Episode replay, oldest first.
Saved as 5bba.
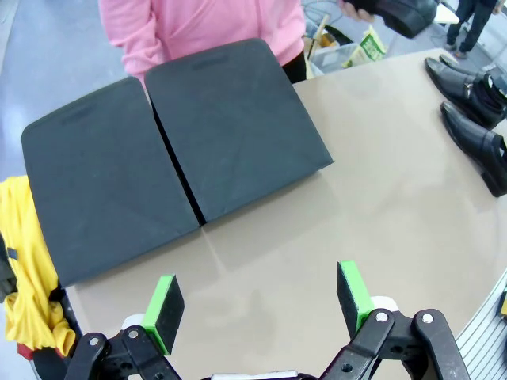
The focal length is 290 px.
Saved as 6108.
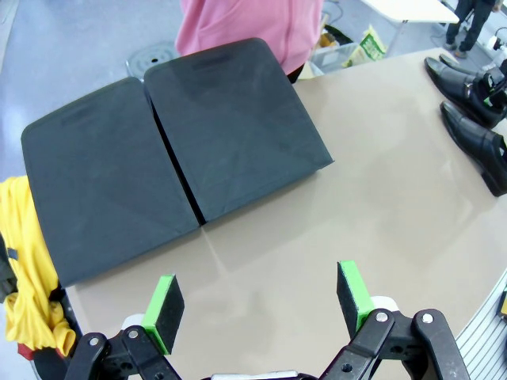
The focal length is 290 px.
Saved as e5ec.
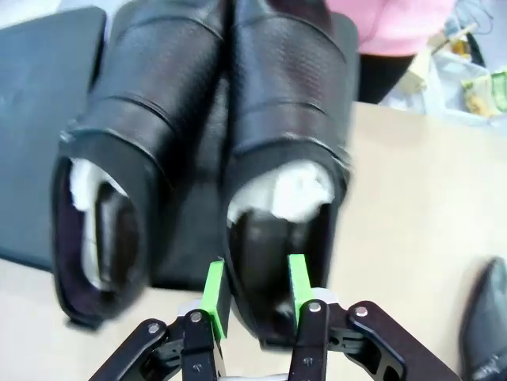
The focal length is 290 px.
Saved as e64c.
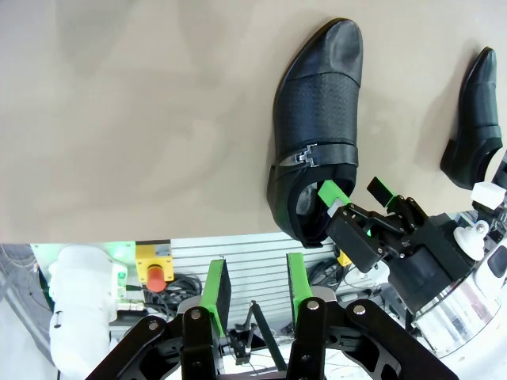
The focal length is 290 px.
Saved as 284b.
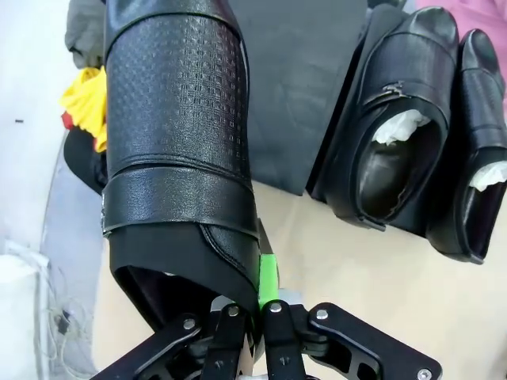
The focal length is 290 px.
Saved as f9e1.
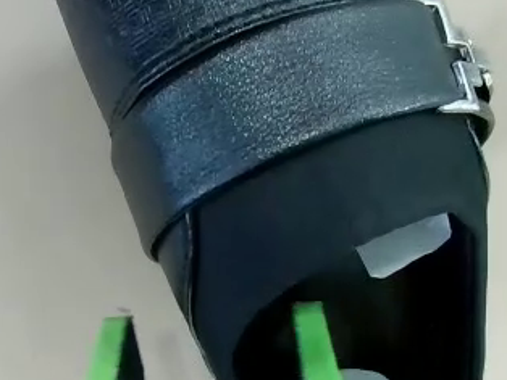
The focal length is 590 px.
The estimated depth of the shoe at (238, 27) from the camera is 0.099 meters.
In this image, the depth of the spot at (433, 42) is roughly 0.104 meters.
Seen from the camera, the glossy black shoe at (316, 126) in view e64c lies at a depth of 0.297 meters.
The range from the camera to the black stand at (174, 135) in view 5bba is 0.385 meters.
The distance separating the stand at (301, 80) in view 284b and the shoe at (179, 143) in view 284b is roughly 0.224 meters.
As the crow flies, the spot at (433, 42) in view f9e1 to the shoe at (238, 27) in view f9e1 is 0.037 meters.
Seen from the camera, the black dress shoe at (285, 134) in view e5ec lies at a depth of 0.128 meters.
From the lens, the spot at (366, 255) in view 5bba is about 0.438 meters away.
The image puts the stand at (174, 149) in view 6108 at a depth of 0.381 meters.
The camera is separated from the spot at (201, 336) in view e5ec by 0.090 meters.
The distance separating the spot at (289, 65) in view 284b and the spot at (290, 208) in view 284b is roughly 0.184 meters.
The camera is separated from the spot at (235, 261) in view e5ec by 0.143 meters.
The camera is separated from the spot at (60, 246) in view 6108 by 0.322 meters.
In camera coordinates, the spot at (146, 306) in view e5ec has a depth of 0.290 meters.
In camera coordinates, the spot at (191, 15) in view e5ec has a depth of 0.162 meters.
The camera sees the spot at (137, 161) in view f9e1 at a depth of 0.107 meters.
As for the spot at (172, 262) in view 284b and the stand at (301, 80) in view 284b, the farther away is the stand at (301, 80) in view 284b.
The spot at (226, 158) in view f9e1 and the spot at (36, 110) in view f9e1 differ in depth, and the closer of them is the spot at (226, 158) in view f9e1.
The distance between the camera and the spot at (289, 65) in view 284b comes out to 0.286 meters.
